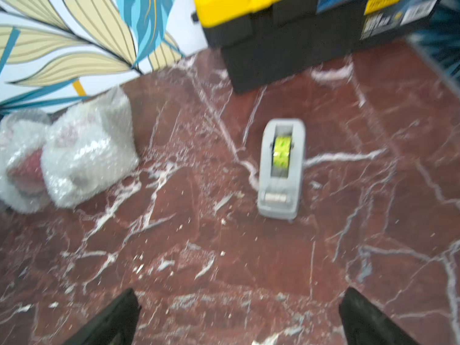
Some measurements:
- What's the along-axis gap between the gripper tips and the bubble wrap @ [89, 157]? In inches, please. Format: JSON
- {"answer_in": 8.3}
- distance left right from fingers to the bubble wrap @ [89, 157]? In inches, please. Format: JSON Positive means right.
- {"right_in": -8.4}
